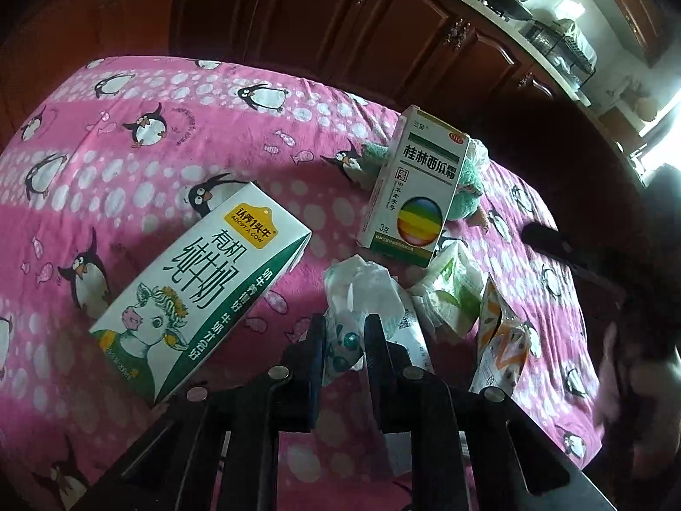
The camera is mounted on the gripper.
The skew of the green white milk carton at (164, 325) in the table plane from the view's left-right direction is 51 deg.
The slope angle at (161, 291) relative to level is 2 deg.
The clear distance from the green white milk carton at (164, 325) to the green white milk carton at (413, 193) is 4.1 centimetres.
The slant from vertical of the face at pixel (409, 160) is 50 deg.
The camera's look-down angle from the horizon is 57 deg.
